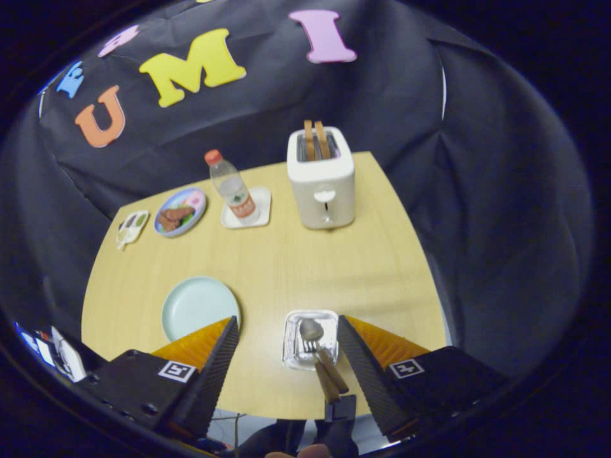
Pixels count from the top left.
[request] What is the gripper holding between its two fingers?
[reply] nothing
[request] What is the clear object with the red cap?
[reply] a plastic bottle
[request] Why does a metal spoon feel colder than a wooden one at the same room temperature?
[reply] Metal conducts heat away from your hand faster than wood does.
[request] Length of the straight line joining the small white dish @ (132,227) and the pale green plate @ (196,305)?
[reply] 19.7in
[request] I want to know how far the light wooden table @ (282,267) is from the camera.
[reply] 16.6in
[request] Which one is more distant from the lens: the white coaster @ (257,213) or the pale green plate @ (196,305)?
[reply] The white coaster
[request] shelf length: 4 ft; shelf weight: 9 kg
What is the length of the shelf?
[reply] 4 ft
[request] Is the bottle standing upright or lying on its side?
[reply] upright
